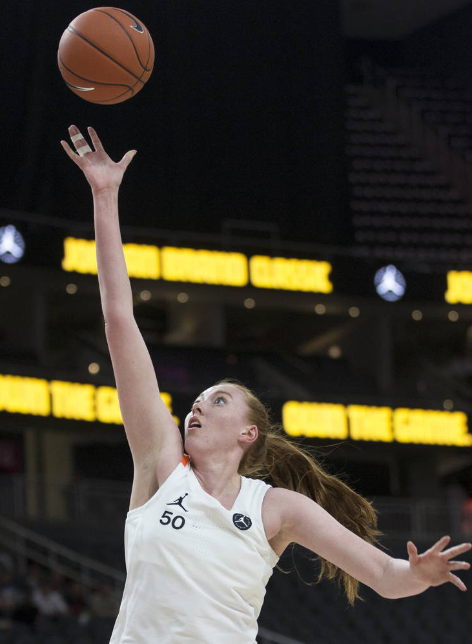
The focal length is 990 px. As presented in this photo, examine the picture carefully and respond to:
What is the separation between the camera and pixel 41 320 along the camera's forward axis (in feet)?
68.9

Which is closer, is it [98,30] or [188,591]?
[188,591]

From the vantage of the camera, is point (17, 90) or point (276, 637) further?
point (17, 90)

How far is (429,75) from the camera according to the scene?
1096 inches

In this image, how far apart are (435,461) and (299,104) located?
30.0 feet

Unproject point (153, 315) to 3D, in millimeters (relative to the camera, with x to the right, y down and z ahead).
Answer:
(-1972, -163, 23905)

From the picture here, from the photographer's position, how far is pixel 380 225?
24909 mm

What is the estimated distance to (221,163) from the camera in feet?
76.7

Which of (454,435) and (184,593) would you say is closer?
(184,593)

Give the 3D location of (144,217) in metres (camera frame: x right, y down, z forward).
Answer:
(-2.07, -2.37, 22.48)

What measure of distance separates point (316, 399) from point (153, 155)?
7112mm

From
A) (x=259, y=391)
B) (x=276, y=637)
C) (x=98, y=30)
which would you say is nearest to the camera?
(x=98, y=30)

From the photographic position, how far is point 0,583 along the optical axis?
1253 centimetres

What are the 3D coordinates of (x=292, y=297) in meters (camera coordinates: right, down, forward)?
(1.25, -0.55, 21.89)

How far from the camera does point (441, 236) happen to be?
83.0 ft

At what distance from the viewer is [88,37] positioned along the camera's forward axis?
4.67m

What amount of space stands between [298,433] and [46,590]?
756cm

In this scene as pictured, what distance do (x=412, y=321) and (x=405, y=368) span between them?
2.28 metres

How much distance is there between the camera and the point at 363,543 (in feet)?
9.72

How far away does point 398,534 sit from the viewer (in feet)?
60.5

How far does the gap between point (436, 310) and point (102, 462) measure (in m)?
8.29

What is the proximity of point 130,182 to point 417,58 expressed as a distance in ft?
34.9

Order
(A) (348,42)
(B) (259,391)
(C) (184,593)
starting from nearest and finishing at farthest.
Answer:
1. (C) (184,593)
2. (B) (259,391)
3. (A) (348,42)
